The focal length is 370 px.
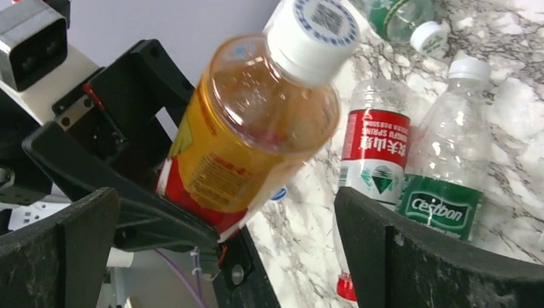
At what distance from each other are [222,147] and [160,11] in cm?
56.9

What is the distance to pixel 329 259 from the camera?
460 mm

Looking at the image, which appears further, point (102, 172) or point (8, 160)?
point (8, 160)

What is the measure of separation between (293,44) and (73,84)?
0.176 meters

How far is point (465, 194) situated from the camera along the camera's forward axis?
313 mm

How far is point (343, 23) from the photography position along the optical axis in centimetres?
13.3

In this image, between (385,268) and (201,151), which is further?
(201,151)

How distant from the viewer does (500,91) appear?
35.2 centimetres

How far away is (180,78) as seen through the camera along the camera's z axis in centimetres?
26.7

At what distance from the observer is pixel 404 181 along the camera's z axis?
348 millimetres

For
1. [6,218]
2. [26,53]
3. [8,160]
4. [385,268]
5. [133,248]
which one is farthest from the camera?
[6,218]

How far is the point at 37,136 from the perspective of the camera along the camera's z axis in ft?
0.642

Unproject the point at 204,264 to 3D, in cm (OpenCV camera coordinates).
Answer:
(-12.4, 20.2, 67.0)

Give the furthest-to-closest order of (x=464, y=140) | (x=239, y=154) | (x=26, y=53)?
(x=464, y=140) > (x=26, y=53) > (x=239, y=154)

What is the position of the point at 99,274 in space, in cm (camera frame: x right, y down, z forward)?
(-6.0, 4.2, 12.4)

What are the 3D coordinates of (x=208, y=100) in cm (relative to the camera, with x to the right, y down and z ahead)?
(-2.7, -2.3, 15.4)

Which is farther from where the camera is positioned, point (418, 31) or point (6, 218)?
point (6, 218)

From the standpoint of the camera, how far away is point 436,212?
0.313 meters

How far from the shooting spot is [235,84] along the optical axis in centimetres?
14.9

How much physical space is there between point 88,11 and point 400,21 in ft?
1.627

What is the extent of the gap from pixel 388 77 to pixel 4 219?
1.749 ft

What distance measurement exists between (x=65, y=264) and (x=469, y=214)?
30.6 centimetres

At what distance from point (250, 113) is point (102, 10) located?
0.580 metres
